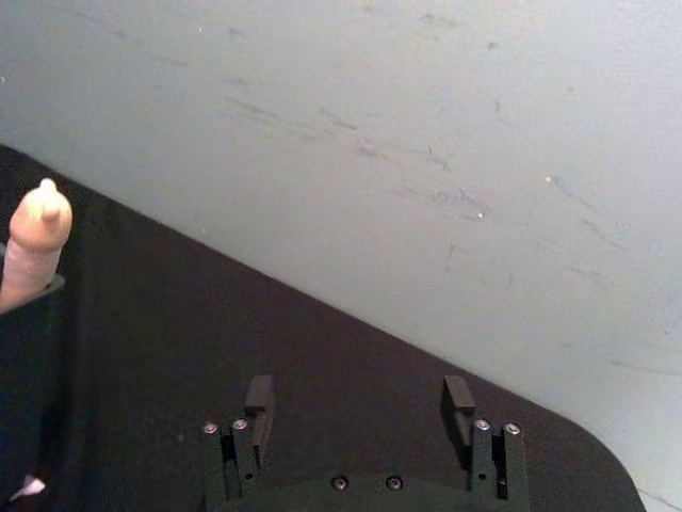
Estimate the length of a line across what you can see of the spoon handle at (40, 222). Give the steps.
True size ≈ 4.6 cm
Endpoints: (29, 300), (47, 178)
Apparent size = √((47 - 29)² + (300 - 178)²) = 123 px
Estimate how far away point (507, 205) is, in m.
0.38
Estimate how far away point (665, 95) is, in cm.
31.6
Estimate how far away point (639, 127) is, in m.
0.33
